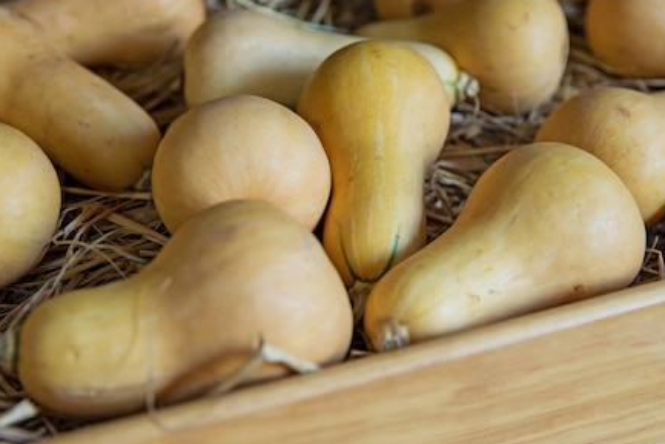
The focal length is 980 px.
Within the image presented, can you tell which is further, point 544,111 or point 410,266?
point 544,111

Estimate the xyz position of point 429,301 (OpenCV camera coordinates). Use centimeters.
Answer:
(6, 5, 62)

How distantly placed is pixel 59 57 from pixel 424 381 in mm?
480

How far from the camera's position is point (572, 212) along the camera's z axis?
0.65 m

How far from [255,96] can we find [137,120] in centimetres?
10

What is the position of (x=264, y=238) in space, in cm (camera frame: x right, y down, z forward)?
(-4, 1, 58)

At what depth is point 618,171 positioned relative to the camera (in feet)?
2.47

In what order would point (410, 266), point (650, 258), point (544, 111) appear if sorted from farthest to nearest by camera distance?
point (544, 111), point (650, 258), point (410, 266)

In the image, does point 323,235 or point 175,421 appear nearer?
point 175,421

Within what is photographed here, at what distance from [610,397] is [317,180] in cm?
25

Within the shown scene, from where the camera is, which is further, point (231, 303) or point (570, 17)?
point (570, 17)

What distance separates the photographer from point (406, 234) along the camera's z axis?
0.70 m

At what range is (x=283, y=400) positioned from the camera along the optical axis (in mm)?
547

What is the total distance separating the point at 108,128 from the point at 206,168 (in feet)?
0.56

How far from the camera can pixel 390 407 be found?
581 mm

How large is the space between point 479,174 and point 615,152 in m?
0.14

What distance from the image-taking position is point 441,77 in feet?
2.88

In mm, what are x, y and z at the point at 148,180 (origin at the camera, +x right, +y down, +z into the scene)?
(-151, -34, 808)

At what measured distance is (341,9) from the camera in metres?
1.11

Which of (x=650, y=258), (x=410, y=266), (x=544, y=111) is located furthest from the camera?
(x=544, y=111)

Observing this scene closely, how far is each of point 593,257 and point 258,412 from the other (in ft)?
0.83

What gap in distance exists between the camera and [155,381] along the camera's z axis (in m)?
0.58

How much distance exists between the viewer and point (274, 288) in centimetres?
57
